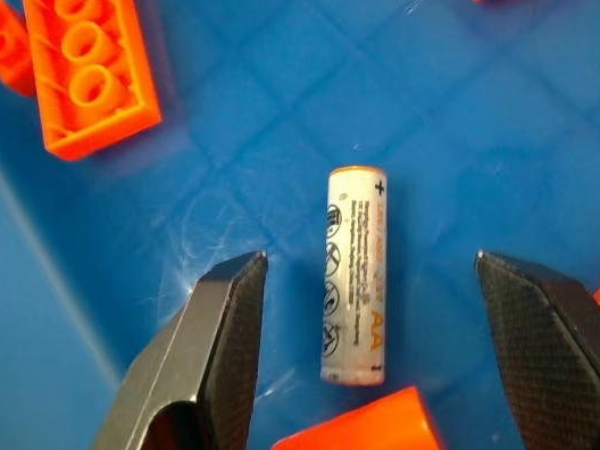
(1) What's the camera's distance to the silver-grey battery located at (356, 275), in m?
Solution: It's about 0.103 m away.
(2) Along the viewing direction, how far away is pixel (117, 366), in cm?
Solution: About 11.8 cm.
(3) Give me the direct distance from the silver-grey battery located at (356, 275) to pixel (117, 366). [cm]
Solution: Looks like 6.8 cm.
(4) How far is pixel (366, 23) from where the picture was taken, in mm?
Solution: That's 133 mm.
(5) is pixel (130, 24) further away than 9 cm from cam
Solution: Yes
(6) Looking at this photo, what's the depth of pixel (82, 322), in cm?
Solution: Maybe 12.3 cm.
